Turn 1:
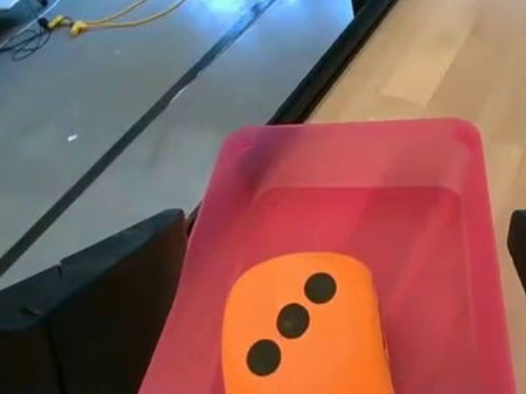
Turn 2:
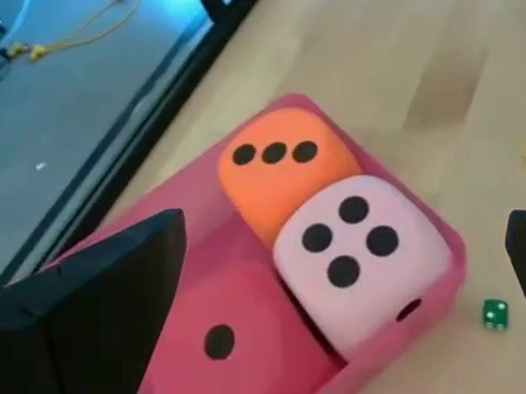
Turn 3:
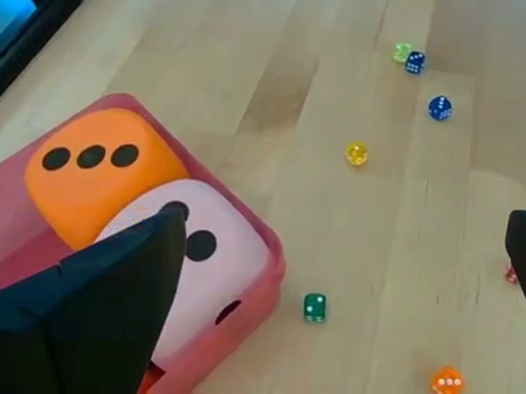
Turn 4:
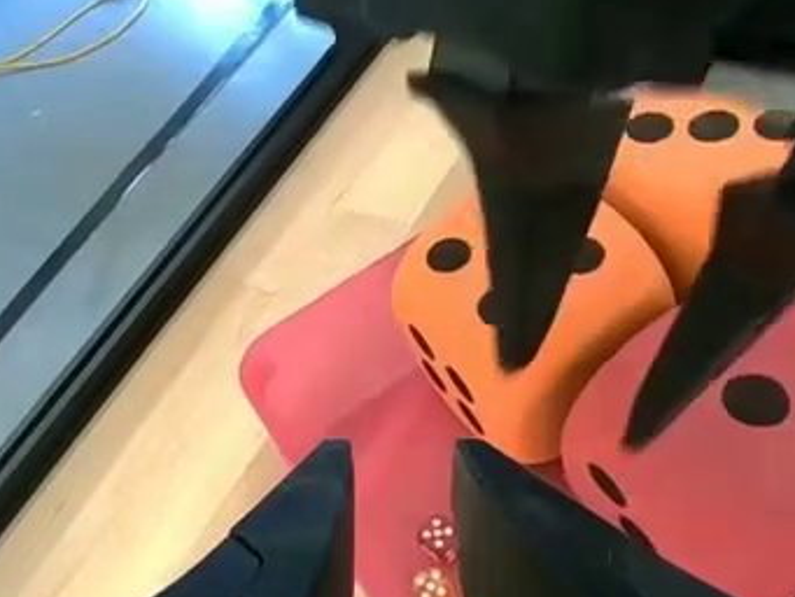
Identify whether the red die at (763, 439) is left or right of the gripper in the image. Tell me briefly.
Looks like right.
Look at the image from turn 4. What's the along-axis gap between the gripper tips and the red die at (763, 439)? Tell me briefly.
Around 9.7 cm to go.
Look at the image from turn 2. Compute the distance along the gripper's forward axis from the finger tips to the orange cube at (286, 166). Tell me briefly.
18.9 cm along the approach axis.
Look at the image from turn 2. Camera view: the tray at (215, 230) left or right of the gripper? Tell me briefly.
Should be left.
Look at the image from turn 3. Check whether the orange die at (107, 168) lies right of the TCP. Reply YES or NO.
NO
